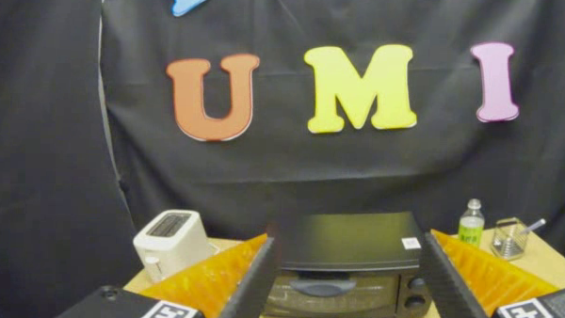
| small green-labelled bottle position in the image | (472,221) |
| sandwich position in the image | not in the image |
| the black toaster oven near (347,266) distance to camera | 45.0 cm |
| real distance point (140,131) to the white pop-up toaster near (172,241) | 53.3 cm |
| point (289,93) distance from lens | 91.2 cm |
